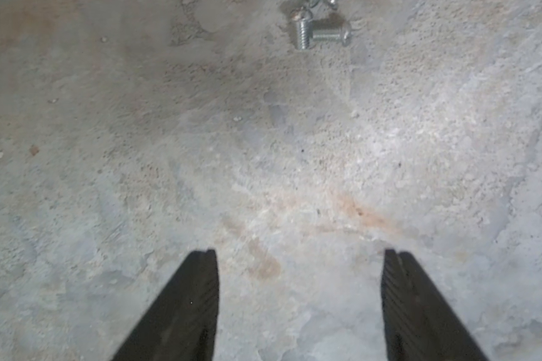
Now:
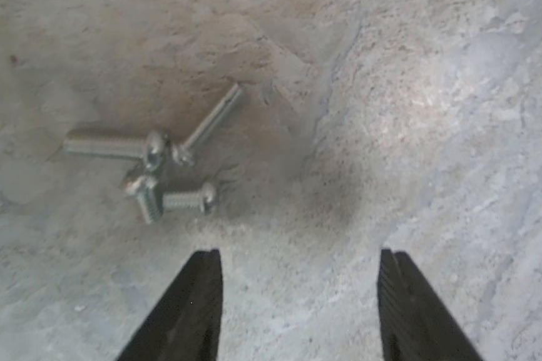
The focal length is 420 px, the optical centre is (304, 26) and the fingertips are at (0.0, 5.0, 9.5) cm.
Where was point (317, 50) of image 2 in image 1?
out of view
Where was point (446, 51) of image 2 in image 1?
out of view
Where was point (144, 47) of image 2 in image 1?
out of view
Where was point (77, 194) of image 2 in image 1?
[250, 29]
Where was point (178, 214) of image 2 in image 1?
[318, 48]
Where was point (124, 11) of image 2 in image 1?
out of view
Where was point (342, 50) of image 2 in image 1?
out of view
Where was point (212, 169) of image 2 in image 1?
[346, 17]
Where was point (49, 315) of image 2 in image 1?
[215, 121]
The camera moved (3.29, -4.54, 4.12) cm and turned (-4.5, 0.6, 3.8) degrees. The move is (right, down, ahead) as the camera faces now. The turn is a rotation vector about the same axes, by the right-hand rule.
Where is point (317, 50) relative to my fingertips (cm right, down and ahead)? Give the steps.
Match in image 1: out of view, so can't triangulate
Depth by eye ~ 9.5 cm
Right of the camera = (x - centre x) * depth / focal length = (317 - 304) * 9.5 / 420 = 0.3 cm
Down from the camera = (y - centre y) * depth / focal length = (50 - 26) * 9.5 / 420 = 0.5 cm
From the fingertips = (right, down, depth) - fingertips = (0.3, 0.5, 9.5) - (0.0, 5.0, 9.5) = (0.3, -4.5, 0.0) cm
Between the fingers? no
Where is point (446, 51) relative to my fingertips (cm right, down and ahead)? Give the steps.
Match in image 1: out of view, so can't triangulate
Depth by eye ~ 9.7 cm
Right of the camera = (x - centre x) * depth / focal length = (446 - 304) * 9.7 / 420 = 3.3 cm
Down from the camera = (y - centre y) * depth / focal length = (51 - 26) * 9.7 / 420 = 0.6 cm
From the fingertips = (right, down, depth) - fingertips = (3.3, 0.6, 9.7) - (0.0, 5.0, 9.5) = (3.3, -4.4, 0.2) cm
Between the fingers? no
